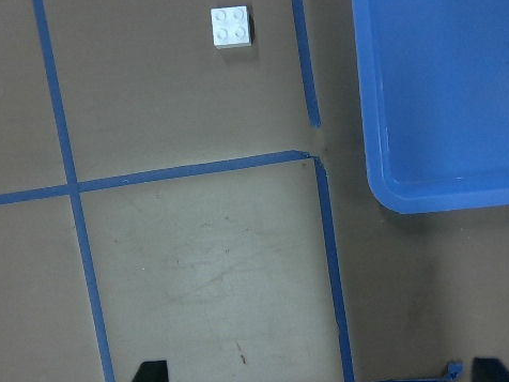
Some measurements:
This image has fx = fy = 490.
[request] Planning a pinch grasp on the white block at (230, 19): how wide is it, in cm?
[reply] 3.3 centimetres.
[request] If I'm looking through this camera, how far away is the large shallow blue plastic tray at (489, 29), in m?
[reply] 0.449 metres.
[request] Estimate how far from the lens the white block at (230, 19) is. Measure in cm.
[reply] 44.9 centimetres.
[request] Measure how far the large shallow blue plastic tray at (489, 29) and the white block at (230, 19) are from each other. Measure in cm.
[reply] 23.5 centimetres.
